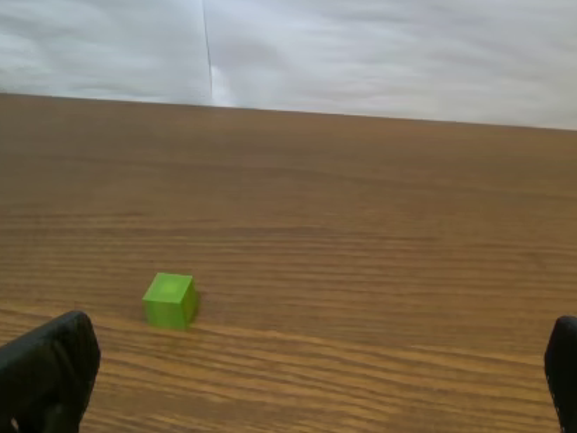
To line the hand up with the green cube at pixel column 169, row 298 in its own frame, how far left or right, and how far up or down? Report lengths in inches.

The gripper should go 4.1 in left and 5.2 in down.

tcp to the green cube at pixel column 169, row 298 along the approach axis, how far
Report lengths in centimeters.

16.4 cm from the fingertips.

